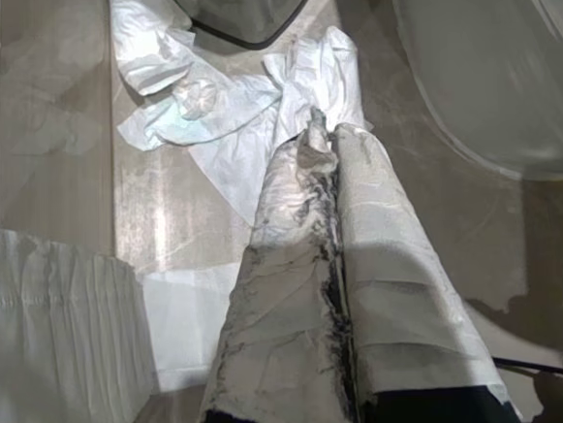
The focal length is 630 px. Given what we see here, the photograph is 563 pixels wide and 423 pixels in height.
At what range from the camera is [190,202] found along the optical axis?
64.1 cm

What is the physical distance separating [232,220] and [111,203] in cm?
12.3

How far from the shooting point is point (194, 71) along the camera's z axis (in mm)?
667

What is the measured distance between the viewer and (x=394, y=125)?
26.88 inches

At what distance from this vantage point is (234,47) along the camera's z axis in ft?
2.286

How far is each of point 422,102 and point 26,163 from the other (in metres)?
0.432

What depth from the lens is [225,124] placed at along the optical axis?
66.5cm

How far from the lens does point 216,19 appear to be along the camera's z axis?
64.8cm

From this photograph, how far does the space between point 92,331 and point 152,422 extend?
0.165 metres

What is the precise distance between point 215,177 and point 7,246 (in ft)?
1.002

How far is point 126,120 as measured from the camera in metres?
0.649

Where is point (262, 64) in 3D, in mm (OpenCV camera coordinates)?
(-22, -164, 697)

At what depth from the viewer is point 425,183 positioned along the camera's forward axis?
673 millimetres

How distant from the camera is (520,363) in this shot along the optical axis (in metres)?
0.642

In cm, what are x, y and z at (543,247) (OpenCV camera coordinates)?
(27.3, 3.7, 66.3)

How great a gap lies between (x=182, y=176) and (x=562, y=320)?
416mm

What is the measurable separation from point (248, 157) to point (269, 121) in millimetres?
46

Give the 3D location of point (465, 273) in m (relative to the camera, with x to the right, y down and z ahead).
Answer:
(0.190, 0.063, 0.657)
